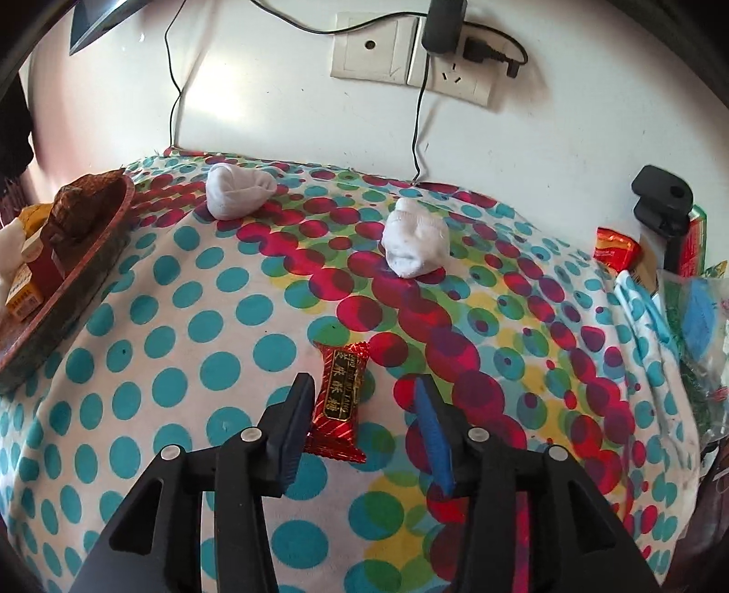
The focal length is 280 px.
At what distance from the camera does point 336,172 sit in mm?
302

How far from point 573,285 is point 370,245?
20.8cm

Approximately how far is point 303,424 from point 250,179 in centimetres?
20.5

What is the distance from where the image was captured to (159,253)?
17.1cm

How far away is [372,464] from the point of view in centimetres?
11.7

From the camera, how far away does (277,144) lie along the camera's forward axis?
12.18 inches

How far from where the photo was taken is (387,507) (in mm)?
103

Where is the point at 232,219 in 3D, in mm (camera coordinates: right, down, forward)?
(-118, -81, 222)

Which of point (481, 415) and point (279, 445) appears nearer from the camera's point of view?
point (279, 445)

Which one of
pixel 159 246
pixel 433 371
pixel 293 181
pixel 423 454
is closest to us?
pixel 423 454

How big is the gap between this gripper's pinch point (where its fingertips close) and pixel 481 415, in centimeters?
6.7

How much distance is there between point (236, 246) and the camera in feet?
0.667

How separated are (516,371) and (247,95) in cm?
41.6

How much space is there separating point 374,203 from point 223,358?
19.9 centimetres

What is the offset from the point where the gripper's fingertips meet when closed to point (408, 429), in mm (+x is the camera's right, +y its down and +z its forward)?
(21, 23, 1)

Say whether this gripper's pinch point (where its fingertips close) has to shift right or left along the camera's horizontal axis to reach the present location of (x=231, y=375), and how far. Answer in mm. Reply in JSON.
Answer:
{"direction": "left", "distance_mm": 73}

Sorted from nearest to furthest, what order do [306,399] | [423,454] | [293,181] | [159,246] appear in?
[306,399], [423,454], [159,246], [293,181]

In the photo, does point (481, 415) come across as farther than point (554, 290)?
No

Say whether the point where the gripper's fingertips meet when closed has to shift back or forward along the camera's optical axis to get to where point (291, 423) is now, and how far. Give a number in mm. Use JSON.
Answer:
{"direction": "back", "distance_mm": 52}

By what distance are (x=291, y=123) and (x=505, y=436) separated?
37.7 cm

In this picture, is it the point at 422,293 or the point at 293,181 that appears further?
the point at 293,181

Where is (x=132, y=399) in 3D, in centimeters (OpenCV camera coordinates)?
(-13.4, 5.2, 11.4)

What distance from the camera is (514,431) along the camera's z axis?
131 millimetres

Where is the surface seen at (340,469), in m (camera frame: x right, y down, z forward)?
(-0.011, 0.074, 0.114)

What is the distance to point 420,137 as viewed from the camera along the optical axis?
0.261 metres

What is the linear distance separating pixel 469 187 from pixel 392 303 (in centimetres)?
20.3

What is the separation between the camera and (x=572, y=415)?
136mm
